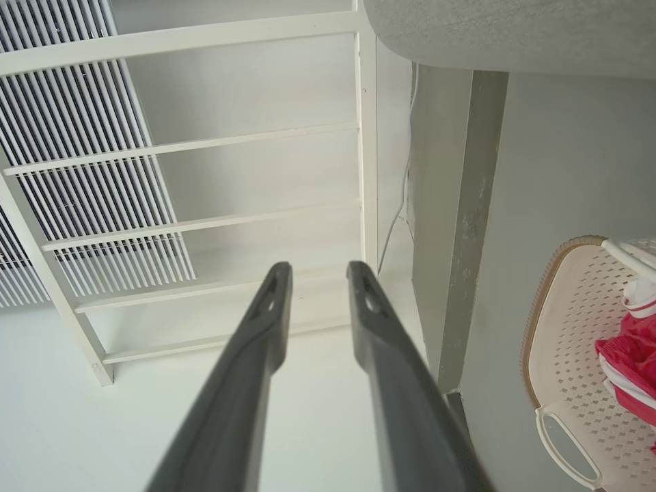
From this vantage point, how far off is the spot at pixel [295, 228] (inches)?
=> I'd estimate 44.4 inches.
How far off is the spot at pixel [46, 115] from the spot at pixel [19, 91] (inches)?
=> I get 2.7 inches.
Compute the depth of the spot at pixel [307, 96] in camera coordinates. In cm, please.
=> About 94.0 centimetres.
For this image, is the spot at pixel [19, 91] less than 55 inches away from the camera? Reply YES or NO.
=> YES
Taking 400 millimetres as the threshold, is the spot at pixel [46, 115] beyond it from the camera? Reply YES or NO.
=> YES
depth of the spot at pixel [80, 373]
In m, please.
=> The camera is 0.999 metres from the spot at pixel [80, 373].
